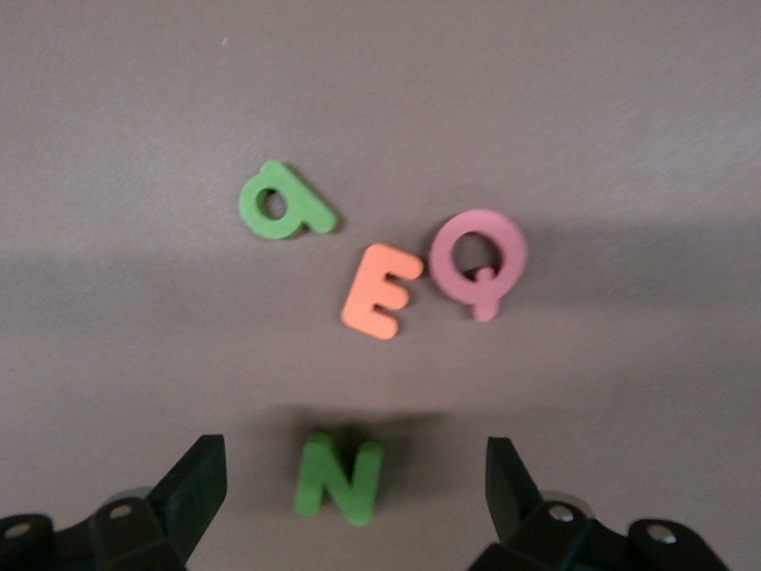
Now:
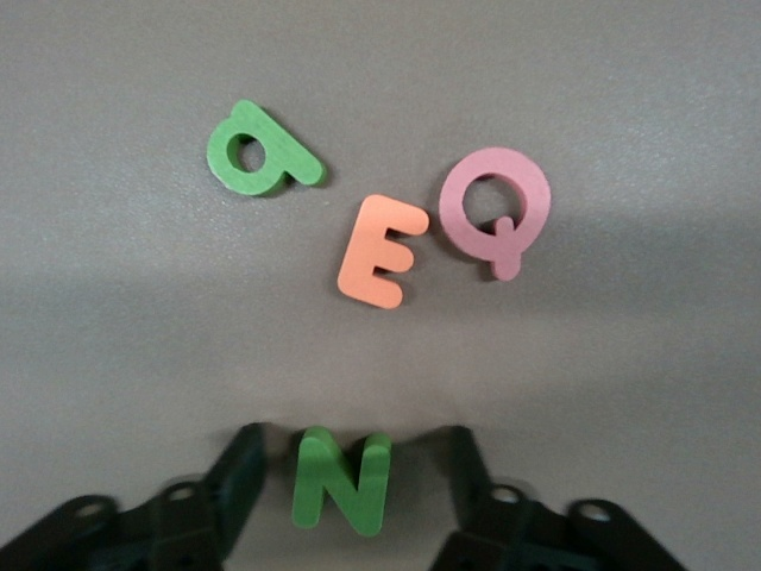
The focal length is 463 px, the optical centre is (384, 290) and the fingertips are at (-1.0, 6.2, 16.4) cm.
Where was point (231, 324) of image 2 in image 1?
[251, 341]
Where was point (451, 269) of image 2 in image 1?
[440, 306]
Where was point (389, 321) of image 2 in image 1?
[385, 348]
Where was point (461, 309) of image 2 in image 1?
[448, 340]
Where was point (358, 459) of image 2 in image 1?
[354, 462]
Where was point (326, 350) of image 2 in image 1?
[331, 368]
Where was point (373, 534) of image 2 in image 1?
[365, 523]
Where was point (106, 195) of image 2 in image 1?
[152, 229]
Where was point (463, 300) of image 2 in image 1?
[449, 332]
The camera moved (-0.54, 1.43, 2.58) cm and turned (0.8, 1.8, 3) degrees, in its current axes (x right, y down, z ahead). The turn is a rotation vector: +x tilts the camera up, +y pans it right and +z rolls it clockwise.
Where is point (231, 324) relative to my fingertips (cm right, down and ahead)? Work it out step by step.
In image 1: (251, 341)
Lens distortion: small
Without the rotation = (251, 341) rotated by (-0.8, -1.8, -3) degrees = (238, 355)
Disparity in y = 355 - 324 = 31 px
Pixels from centre = 355 - 290 = 65 px
Depth = (focal length * move down - pixels from centre * move ahead) / disparity = (463 * 1.43 - 65 * 2.58) / 31 = (662.09 - 167.7) / 31 = 494.39 / 31 = 15.9 cm
Right of the camera = (x - centre x) * depth / focal length = (231 - 384) * 15.9 / 463 = -5.3 cm
Down from the camera = (y - centre y) * depth / focal length = (324 - 290) * 15.9 / 463 = 1.2 cm
Offset = (right, down, depth) - fingertips = (-5.3, 1.2, 15.9) - (-1.0, 6.2, 16.4) = (-4.3, -5.0, -0.5) cm
Would the fingertips close on that exact spot? no
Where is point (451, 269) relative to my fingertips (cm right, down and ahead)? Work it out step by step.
In image 1: (440, 306)
Lens distortion: small
Without the rotation = (440, 306) rotated by (-0.8, -1.8, -3) degrees = (426, 310)
Disparity in y = 310 - 269 = 41 px
Pixels from centre = 310 - 290 = 20 px
Depth = (focal length * move down - pixels from centre * move ahead) / disparity = (463 * 1.43 - 20 * 2.58) / 41 = (662.09 - 51.6) / 41 = 610.49 / 41 = 14.9 cm
Right of the camera = (x - centre x) * depth / focal length = (451 - 384) * 14.9 / 463 = 2.2 cm
Down from the camera = (y - centre y) * depth / focal length = (269 - 290) * 14.9 / 463 = -0.7 cm
Offset = (right, down, depth) - fingertips = (2.2, -0.7, 14.9) - (-1.0, 6.2, 16.4) = (3.2, -6.9, -1.5) cm
Would the fingertips close on that exact spot? no
